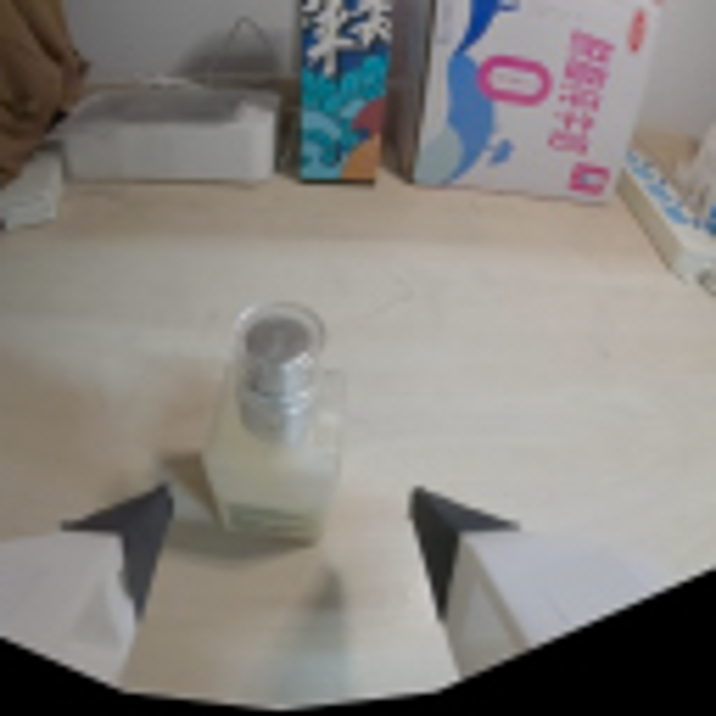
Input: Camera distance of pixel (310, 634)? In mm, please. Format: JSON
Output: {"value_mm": 184}
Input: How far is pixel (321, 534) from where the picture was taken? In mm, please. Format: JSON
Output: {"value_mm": 209}
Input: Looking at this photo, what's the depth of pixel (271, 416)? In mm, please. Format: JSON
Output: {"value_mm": 153}
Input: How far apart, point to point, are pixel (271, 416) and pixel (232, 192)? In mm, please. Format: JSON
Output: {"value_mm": 299}
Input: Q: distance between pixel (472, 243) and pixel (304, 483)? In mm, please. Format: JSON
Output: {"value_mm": 272}
